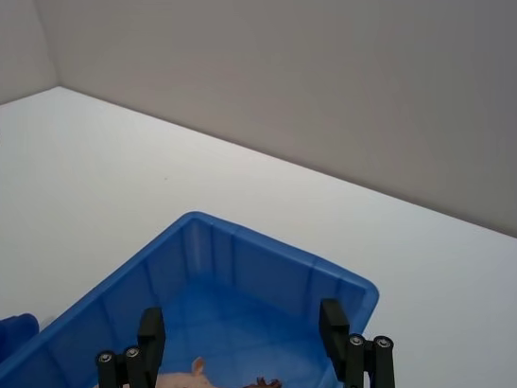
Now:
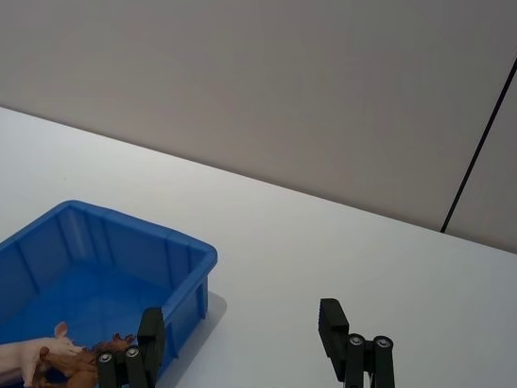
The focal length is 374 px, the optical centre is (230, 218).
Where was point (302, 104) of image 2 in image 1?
[450, 109]
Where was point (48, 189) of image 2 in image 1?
[149, 189]
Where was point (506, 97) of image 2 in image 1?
out of view
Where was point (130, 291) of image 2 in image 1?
[257, 318]
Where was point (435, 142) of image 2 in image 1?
out of view
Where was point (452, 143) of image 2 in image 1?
out of view
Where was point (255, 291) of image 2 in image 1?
[399, 329]
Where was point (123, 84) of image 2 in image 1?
[227, 78]
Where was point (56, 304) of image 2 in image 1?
[177, 326]
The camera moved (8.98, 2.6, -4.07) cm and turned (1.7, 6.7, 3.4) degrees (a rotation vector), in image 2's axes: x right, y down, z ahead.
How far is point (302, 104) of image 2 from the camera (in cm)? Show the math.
Match in image 1: (450, 109)
Lens distortion: small
With the camera's turn undone = (450, 109) rotated by (-1.7, -6.7, -3.4) degrees = (387, 116)
Parallax in x = 387 − 302 = 85 px
Pixels from centre = 387 − 230 = 157 px
Depth = (focal length × move right − pixels from centre × move ahead) ÷ parallax = (374 × 8.98 − 157 × (-4.07)) ÷ 85 = (3358.52 − (-638.99)) ÷ 85 = 3997.51 ÷ 85 = 47.0 cm
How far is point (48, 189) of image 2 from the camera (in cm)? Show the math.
Match in image 1: (149, 189)
Lens distortion: small
With the camera's turn undone = (149, 189) rotated by (-1.7, -6.7, -3.4) degrees = (101, 206)
Parallax in x = 101 − 48 = 53 px
Pixels from centre = 101 − 230 = -129 px
Depth = (focal length × move right − pixels from centre × move ahead) ÷ parallax = (374 × 8.98 − (-129) × (-4.07)) ÷ 53 = (3358.52 − 525.03) ÷ 53 = 2833.49 ÷ 53 = 53.5 cm
